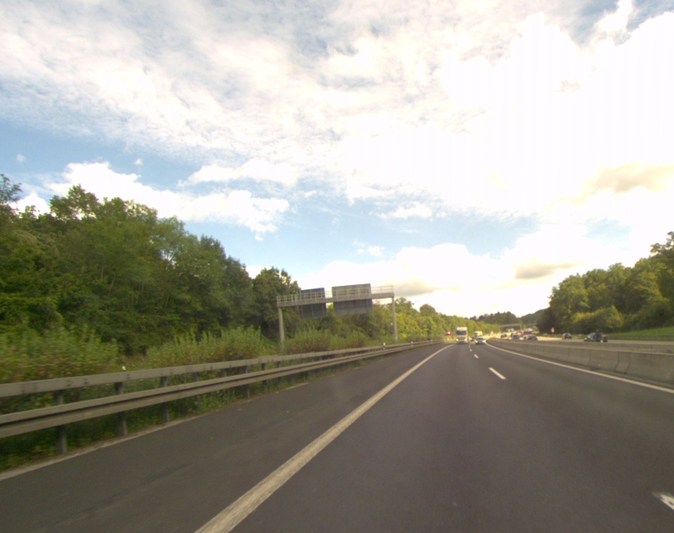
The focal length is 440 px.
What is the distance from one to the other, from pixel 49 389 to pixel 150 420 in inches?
107

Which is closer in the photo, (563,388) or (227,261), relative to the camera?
(563,388)

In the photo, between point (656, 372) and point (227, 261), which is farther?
point (227, 261)

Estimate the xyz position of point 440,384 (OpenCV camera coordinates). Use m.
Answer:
(3.67, 4.11, 14.61)

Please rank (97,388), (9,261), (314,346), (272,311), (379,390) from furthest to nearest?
(272,311) > (9,261) > (314,346) > (379,390) > (97,388)

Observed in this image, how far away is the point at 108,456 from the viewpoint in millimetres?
7508

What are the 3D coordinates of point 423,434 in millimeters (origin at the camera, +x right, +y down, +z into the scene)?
(1478, 2866, 7050)

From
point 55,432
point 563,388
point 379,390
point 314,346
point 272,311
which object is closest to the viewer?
point 55,432

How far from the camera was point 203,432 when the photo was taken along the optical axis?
8985 millimetres

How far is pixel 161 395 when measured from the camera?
1064 cm

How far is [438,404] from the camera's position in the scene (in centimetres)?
1017

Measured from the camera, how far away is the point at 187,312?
48.6 meters

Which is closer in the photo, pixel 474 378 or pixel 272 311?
pixel 474 378

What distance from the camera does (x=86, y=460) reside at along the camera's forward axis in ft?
25.9

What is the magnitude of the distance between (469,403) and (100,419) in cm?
737

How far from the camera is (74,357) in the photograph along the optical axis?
32.0ft

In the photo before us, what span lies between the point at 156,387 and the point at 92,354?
2026 millimetres

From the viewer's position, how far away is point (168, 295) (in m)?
48.0

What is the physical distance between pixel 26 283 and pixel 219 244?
21814mm

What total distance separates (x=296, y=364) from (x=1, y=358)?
11.7 m

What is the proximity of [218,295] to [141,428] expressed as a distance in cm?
3955

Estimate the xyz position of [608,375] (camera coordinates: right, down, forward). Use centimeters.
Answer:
(1033, 399, 1438)

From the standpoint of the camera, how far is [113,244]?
38.8 metres
